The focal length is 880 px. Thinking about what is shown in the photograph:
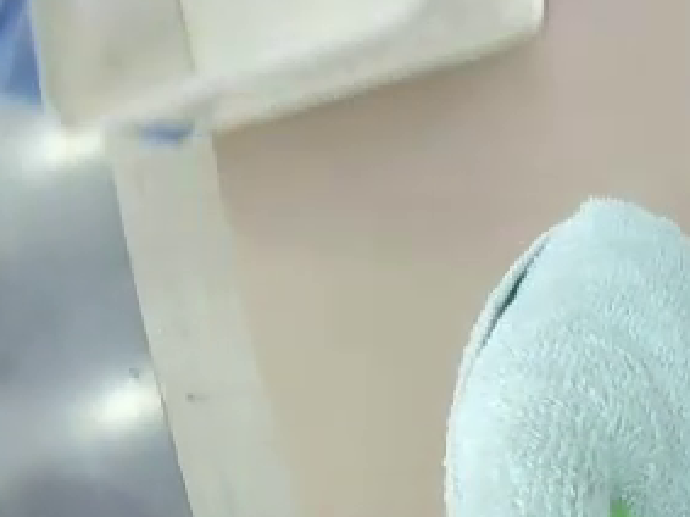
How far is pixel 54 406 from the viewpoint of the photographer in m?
2.255

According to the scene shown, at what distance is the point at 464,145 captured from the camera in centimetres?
54.1

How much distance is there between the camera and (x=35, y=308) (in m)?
2.228

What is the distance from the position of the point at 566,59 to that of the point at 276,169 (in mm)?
222

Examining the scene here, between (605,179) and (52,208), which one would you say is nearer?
(605,179)

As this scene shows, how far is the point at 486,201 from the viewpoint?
539 mm

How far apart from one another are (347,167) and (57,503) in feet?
6.769

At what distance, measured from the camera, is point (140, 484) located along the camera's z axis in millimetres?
2113

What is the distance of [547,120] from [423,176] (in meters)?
0.091

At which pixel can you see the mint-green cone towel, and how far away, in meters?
[613, 432], 0.143 meters

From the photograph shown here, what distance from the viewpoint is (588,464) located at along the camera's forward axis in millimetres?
132

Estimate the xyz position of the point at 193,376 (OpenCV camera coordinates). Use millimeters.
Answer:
(-337, 257, 1924)

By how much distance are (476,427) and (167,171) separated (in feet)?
5.841

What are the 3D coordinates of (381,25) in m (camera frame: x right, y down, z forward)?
(0.015, -0.108, 0.400)

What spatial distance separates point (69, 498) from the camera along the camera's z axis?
229.6cm

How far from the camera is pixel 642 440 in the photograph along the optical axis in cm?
14.8

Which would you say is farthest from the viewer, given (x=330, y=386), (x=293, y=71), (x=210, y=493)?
(x=210, y=493)

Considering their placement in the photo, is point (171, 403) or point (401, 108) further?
point (171, 403)
